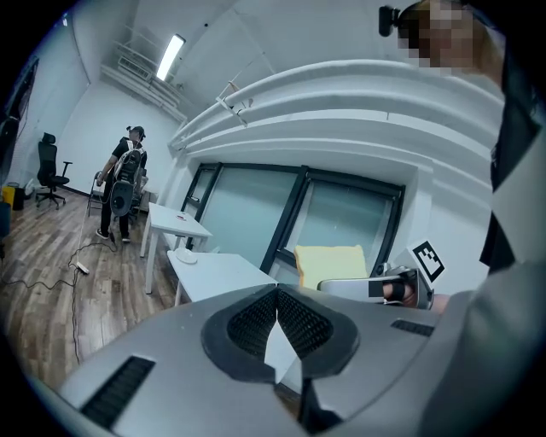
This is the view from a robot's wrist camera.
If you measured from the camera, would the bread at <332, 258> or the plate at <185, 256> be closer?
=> bread
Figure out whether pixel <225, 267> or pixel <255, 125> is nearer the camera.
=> pixel <225, 267>
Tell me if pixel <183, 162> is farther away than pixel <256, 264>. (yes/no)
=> Yes.
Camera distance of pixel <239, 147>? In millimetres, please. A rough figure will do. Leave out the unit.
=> 1485
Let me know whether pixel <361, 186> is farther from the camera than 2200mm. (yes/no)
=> No.
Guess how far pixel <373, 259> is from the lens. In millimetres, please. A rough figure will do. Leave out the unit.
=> 827
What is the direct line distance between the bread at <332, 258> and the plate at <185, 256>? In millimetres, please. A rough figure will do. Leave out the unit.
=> 776
